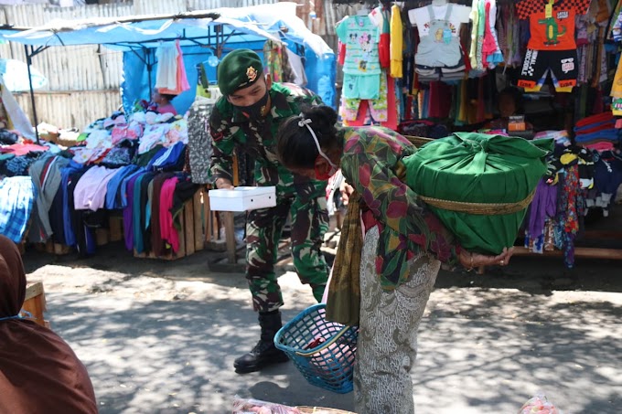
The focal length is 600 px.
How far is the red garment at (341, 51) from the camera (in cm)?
655.1
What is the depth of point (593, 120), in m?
6.008
